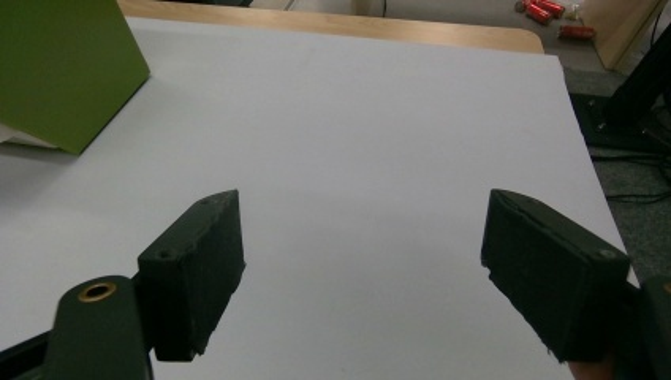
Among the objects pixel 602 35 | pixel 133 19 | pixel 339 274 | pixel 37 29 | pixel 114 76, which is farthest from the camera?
pixel 602 35

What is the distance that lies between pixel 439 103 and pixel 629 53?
1800 millimetres

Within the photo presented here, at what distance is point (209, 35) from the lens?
40.2 cm

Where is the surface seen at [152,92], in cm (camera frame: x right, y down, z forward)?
(-17.8, -9.5, 33.5)

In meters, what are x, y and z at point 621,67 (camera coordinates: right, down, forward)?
(1.314, -0.562, 1.567)

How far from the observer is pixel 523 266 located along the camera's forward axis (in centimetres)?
7.9

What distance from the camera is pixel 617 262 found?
61 millimetres

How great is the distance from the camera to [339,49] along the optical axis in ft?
1.23

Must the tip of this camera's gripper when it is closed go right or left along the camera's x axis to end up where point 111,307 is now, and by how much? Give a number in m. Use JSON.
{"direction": "left", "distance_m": 0.047}

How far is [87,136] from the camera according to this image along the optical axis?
0.28 meters

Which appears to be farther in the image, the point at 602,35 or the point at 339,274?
the point at 602,35

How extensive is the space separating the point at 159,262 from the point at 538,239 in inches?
3.05

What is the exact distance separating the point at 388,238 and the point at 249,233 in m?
0.09

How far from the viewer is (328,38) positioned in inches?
15.39

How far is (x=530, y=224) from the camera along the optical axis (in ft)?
0.25

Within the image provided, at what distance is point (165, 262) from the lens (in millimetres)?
64

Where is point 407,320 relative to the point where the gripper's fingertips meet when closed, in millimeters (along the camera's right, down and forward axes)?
(32, 67, 81)

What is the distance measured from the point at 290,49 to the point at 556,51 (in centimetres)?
180.0

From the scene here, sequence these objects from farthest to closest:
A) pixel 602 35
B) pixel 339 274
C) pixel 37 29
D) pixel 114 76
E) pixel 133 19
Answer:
pixel 602 35
pixel 133 19
pixel 114 76
pixel 37 29
pixel 339 274

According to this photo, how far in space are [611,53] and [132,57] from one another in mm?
1997

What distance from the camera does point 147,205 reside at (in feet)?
0.82

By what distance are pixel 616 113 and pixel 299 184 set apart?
58.65 inches

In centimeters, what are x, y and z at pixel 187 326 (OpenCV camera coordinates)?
(-2.9, 2.7, 6.7)

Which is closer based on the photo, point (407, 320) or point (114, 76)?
point (407, 320)

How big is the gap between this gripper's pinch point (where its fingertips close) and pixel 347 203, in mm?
133

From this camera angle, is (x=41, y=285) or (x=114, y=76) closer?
(x=41, y=285)

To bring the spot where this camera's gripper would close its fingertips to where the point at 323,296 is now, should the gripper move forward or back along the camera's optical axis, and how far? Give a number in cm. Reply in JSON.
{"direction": "forward", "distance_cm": 9.1}
